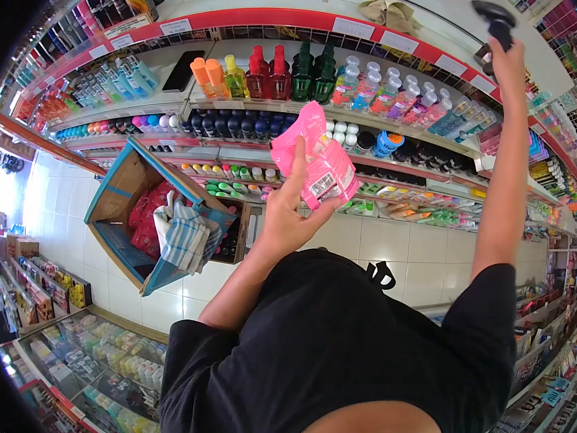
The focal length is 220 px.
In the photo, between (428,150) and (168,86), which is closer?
(168,86)

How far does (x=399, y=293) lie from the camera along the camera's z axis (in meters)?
1.478

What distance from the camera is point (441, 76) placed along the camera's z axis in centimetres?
52.4

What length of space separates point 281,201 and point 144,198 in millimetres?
544

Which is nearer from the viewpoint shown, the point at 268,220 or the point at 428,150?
the point at 268,220

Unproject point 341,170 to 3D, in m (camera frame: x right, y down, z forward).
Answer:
(0.067, -0.058, 0.271)

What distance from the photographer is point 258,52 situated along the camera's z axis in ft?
1.174

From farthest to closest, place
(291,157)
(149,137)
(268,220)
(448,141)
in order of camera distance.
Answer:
(149,137) → (448,141) → (268,220) → (291,157)

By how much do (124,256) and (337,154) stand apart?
53.3cm

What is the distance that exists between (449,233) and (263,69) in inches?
74.45

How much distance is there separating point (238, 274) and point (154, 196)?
469 mm

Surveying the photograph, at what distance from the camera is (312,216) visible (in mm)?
272

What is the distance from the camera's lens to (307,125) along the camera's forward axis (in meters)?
0.263

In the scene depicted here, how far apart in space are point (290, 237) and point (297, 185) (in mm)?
68

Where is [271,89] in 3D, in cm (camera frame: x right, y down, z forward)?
(-4.6, -29.1, 44.7)

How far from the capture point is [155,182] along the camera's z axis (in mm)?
619

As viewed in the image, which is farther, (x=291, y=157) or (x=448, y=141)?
(x=448, y=141)

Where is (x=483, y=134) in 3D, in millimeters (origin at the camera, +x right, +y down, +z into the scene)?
(667, -290, 502)

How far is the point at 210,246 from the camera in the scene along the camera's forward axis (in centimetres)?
46.7

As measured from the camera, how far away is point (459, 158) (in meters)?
0.564

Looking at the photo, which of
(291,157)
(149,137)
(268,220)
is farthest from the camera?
(149,137)

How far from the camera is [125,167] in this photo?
1.477ft

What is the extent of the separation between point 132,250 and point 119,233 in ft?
0.257
